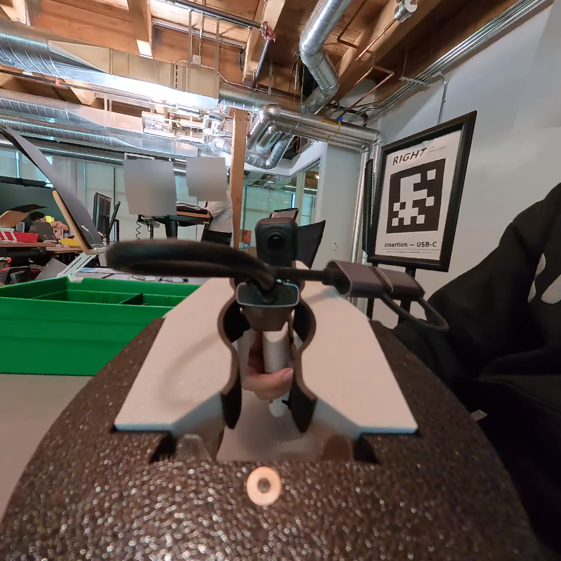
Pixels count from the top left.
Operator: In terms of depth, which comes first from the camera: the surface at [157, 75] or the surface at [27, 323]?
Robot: surface at [27, 323]
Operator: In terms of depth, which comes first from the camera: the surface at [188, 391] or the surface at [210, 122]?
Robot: surface at [188, 391]
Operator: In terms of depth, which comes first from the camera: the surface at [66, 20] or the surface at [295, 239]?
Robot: surface at [295, 239]
